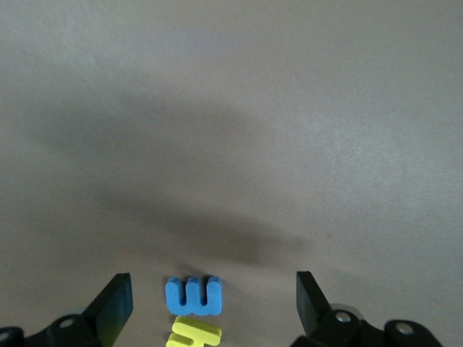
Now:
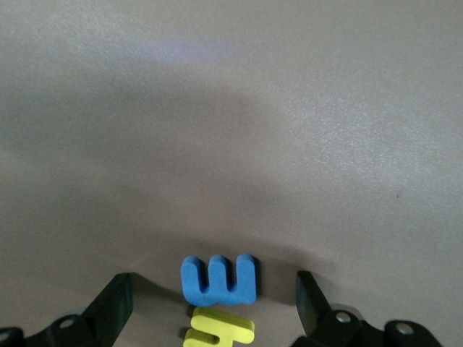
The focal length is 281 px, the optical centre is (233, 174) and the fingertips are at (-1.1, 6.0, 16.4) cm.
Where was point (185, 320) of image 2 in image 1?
[168, 326]
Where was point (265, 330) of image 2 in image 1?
[229, 336]
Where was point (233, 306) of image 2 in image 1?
[204, 316]
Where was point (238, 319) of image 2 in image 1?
[208, 327]
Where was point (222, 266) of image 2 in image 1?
[196, 285]
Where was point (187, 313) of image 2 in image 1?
[169, 321]
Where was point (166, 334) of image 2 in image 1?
[153, 336]
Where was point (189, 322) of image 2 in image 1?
[171, 328]
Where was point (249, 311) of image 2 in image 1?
[217, 320]
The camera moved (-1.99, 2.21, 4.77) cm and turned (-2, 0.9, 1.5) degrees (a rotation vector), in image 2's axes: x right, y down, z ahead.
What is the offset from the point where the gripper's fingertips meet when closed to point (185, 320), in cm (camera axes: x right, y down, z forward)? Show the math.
In image 1: (168, 326)
Lens distortion: small
Corrected for the turn = (168, 326) rotated by (2, -0.9, -1.5) degrees = (168, 316)
Parallax in x = 168 − 185 = -17 px
Pixels from centre = 168 − 233 = -65 px
Depth = (focal length × move right − pixels from centre × move ahead) ÷ parallax = (281 × (-1.99) − (-65) × 4.77) ÷ (-17) = (-559.19 − (-310.05)) ÷ (-17) = -249.14 ÷ (-17) = 14.7 cm
Right of the camera = (x − centre x) × depth ÷ focal length = (185 − 233) × 14.7 ÷ 281 = -2.5 cm
Down from the camera = (y − centre y) × depth ÷ focal length = (320 − 174) × 14.7 ÷ 281 = 7.6 cm
From the fingertips = (right, down, depth) − fingertips = (-2.5, 7.6, 14.7) − (-1.1, 6.0, 16.4) = (-1.4, 1.6, -1.7) cm
Between the fingers? maybe
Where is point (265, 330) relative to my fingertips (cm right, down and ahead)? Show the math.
In image 1: (229, 336)
Lens distortion: small
Corrected for the turn = (229, 336) rotated by (2, -0.9, -1.5) degrees = (229, 323)
Parallax in x = 229 − 265 = -36 px
Pixels from centre = 229 − 233 = -4 px
Depth = (focal length × move right − pixels from centre × move ahead) ÷ parallax = (281 × (-1.99) − (-4) × 4.77) ÷ (-36) = (-559.19 − (-19.08)) ÷ (-36) = -540.11 ÷ (-36) = 15.0 cm
Right of the camera = (x − centre x) × depth ÷ focal length = (265 − 233) × 15.0 ÷ 281 = 1.7 cm
Down from the camera = (y − centre y) × depth ÷ focal length = (330 − 174) × 15.0 ÷ 281 = 8.3 cm
From the fingertips = (right, down, depth) − fingertips = (1.7, 8.3, 15.0) − (-1.1, 6.0, 16.4) = (2.8, 2.3, -1.4) cm
Between the fingers? no
